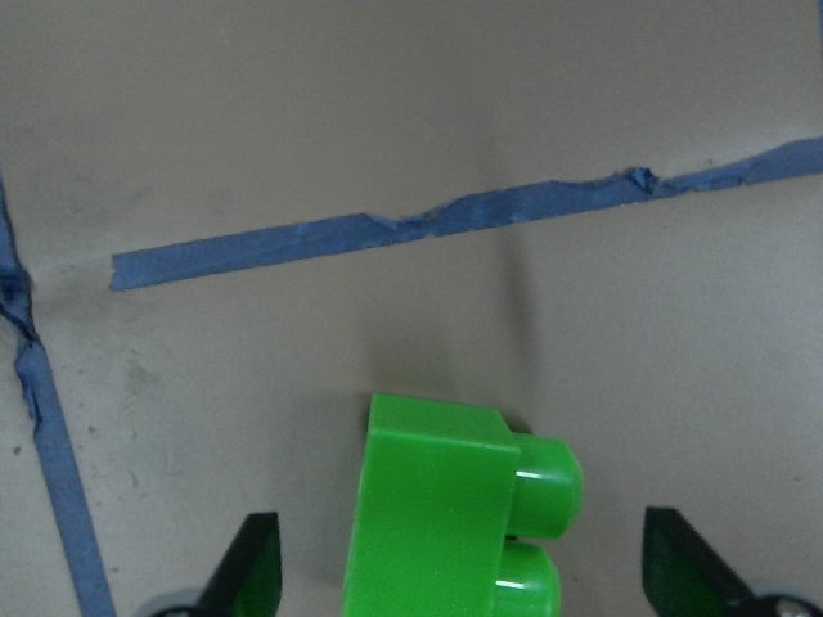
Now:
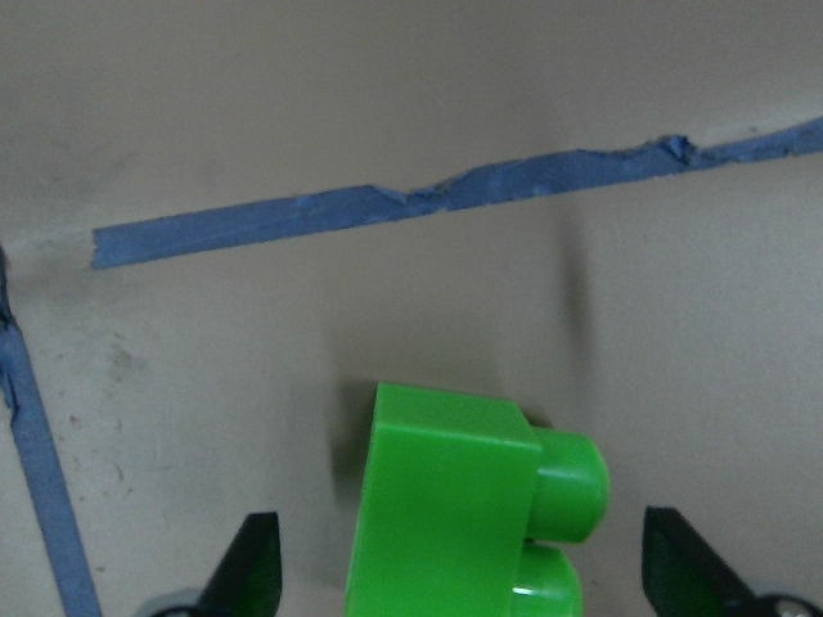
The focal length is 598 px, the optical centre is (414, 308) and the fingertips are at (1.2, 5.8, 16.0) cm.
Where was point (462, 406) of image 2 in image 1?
[449, 415]
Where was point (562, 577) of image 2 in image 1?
[542, 572]
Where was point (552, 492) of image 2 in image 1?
[530, 493]
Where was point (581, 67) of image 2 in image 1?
[554, 108]
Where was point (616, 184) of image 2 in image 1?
[587, 211]
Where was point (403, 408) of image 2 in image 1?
[395, 416]
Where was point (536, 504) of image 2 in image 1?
[516, 503]
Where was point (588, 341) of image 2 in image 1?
[564, 354]
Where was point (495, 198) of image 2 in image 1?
[478, 225]
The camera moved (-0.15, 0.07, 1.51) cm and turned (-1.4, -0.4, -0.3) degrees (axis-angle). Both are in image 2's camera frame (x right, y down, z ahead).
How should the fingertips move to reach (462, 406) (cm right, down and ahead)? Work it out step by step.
Same point in image 1: (449, 415)
Lens distortion: small
Without the rotation = (449, 415) rotated by (1.4, 0.4, 0.3) degrees = (453, 400)
Parallax in x = 453 - 462 = -9 px, too small to triangulate
Estimated depth ≈ 15.0 cm
Right of the camera = (x - centre x) · depth / focal length = (462 - 414) · 15.0 / 598 = 1.2 cm
Down from the camera = (y - centre y) · depth / focal length = (406 - 308) · 15.0 / 598 = 2.5 cm
Offset = (right, down, depth) - fingertips = (1.2, 2.5, 15.0) - (1.2, 5.8, 16.0) = (0.0, -3.3, -1.0) cm
Between the fingers? no
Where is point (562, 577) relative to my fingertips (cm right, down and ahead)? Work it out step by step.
Same point in image 1: (542, 572)
Lens distortion: small
Without the rotation = (542, 572) rotated by (1.4, 0.4, 0.3) degrees = (544, 556)
Parallax in y = 556 - 577 = -21 px
Pixels from centre = 556 - 308 = 248 px
Depth = (focal length · move down - pixels from centre · move ahead) / parallax = (598 · 0.07 - 248 · 1.51) / (-21) = (41.86 - 374.48) / (-21) = -332.62 / (-21) = 15.8 cm
Right of the camera = (x - centre x) · depth / focal length = (562 - 414) · 15.8 / 598 = 3.9 cm
Down from the camera = (y - centre y) · depth / focal length = (577 - 308) · 15.8 / 598 = 7.1 cm
Offset = (right, down, depth) - fingertips = (3.9, 7.1, 15.8) - (1.2, 5.8, 16.0) = (2.7, 1.3, -0.2) cm
Between the fingers? maybe
